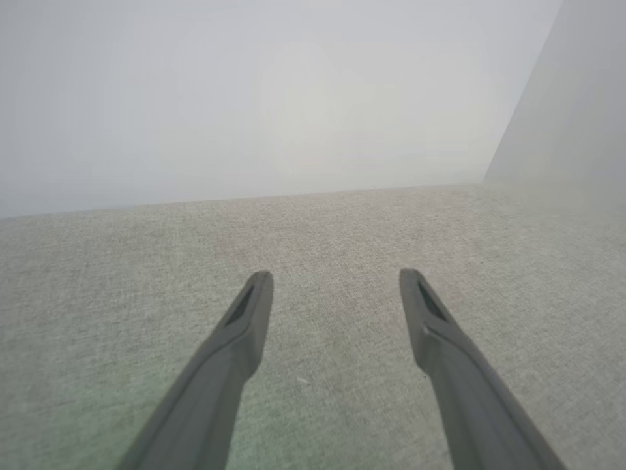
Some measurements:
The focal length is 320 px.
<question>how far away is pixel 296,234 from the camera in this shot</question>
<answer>~22.2 centimeters</answer>
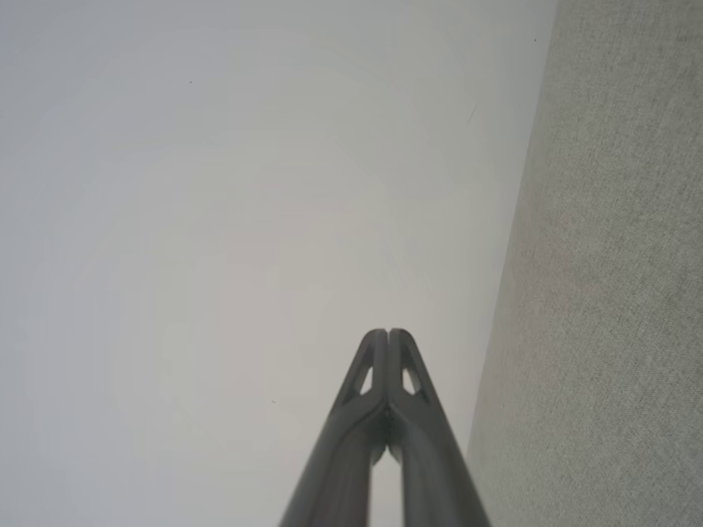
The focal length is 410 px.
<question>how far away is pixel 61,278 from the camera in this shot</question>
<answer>~56.4 centimeters</answer>
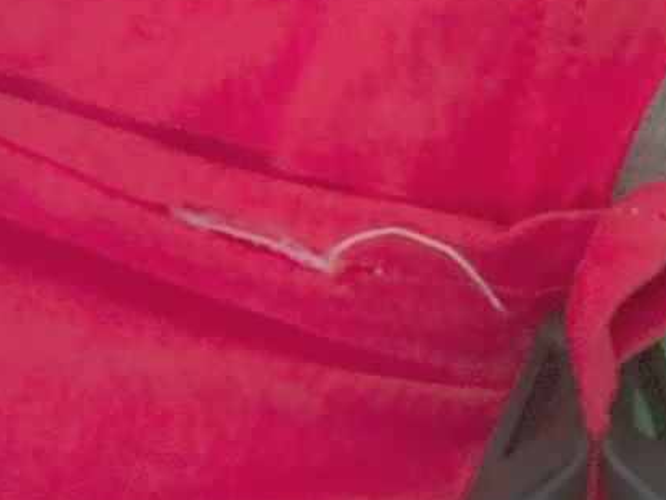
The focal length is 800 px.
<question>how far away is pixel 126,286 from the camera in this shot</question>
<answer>~11.4 centimeters</answer>
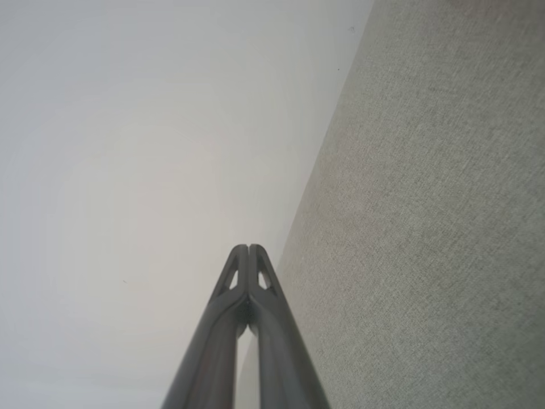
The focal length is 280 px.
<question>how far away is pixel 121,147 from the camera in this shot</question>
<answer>~50.7 centimeters</answer>
